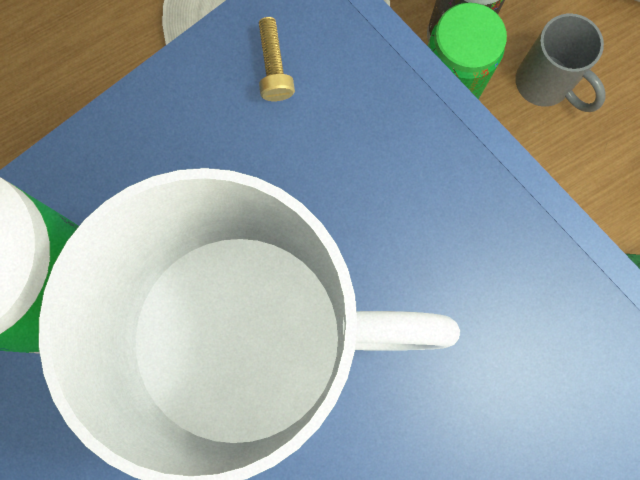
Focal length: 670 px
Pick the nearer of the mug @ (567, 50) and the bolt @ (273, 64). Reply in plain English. The bolt.
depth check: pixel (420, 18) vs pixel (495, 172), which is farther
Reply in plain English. That would be pixel (420, 18).
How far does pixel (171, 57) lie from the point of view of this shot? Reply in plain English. About 30.4 cm.
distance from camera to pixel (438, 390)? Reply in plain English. The camera is 27.5 cm from pixel (438, 390).
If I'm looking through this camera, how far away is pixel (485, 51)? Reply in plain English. Approximately 64.3 cm.
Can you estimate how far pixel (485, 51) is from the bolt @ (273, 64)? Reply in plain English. Approximately 40.8 cm.
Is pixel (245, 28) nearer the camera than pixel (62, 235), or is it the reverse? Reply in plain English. Pixel (62, 235) is nearer the lens.
